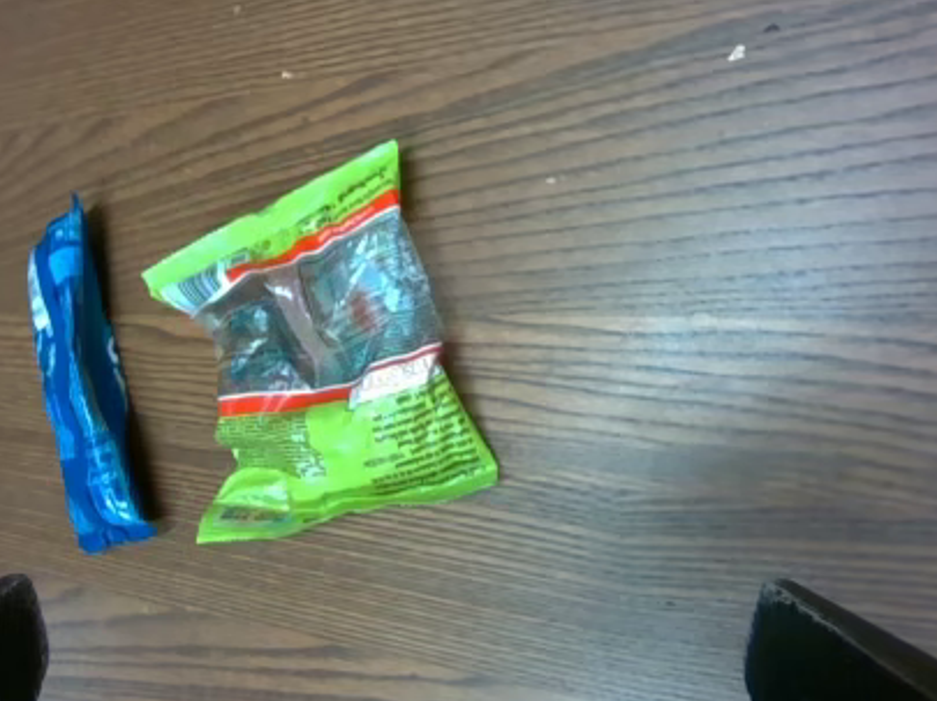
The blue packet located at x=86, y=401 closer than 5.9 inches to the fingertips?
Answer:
No
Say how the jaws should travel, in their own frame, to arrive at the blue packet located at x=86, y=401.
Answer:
Left: 6.5 inches, then down: 4.9 inches, then forward: 11.1 inches
